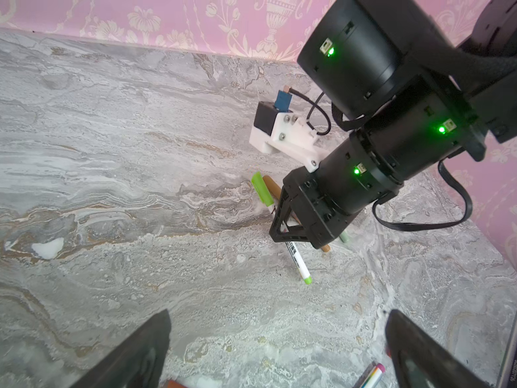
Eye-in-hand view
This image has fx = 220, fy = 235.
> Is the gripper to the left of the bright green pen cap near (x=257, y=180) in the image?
no
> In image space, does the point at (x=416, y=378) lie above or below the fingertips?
below
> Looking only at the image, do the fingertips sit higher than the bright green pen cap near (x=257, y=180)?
no
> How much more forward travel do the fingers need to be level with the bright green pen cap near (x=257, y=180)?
21.3 centimetres
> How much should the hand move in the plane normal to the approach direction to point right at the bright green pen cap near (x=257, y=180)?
left by 2.7 centimetres and down by 3.0 centimetres
